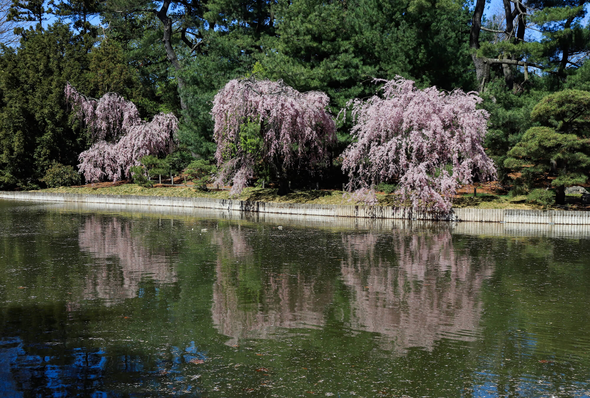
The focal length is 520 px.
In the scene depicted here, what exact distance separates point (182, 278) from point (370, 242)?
755 cm

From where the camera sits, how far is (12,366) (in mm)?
7207

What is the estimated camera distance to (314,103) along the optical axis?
27.8 m

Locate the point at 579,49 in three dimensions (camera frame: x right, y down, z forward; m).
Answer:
(14.72, -7.72, 26.86)

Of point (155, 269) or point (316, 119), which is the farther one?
point (316, 119)

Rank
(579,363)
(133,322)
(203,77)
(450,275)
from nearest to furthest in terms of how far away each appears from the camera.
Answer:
1. (579,363)
2. (133,322)
3. (450,275)
4. (203,77)

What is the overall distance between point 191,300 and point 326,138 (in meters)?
19.5

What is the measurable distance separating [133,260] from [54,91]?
31.5 metres

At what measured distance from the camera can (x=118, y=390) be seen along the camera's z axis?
6.53 metres

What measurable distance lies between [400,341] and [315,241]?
999 centimetres

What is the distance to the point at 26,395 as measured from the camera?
21.0 feet

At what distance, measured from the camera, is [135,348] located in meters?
7.85

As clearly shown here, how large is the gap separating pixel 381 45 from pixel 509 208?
1152 centimetres

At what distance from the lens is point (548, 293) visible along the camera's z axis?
1119 cm

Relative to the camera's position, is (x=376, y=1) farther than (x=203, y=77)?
No

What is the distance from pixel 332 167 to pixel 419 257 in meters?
17.0

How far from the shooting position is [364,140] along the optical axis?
24734mm

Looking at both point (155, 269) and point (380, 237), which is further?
point (380, 237)

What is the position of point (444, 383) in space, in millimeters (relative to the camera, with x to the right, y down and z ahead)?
(1934, 2391, 6738)

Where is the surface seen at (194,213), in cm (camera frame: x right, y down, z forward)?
(-539, 76, 2798)

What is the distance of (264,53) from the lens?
36.9 m

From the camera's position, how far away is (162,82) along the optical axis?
48.6 metres

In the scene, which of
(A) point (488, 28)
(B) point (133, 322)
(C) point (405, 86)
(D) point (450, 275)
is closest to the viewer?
(B) point (133, 322)
